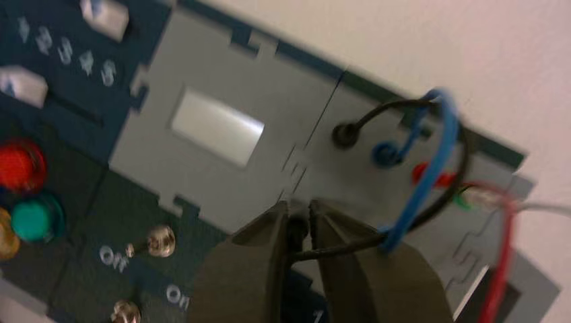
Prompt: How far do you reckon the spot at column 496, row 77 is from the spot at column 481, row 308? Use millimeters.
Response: Looks like 117 millimeters.

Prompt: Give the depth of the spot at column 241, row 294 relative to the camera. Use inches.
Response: It's 2.7 inches away.

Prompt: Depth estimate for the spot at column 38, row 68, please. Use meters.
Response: Around 0.167 meters.

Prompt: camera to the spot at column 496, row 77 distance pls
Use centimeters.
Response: It's 13.9 centimeters away.

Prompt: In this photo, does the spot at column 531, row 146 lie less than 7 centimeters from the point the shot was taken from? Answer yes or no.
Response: no

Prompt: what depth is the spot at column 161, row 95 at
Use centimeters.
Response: I'd say 16.0 centimeters.

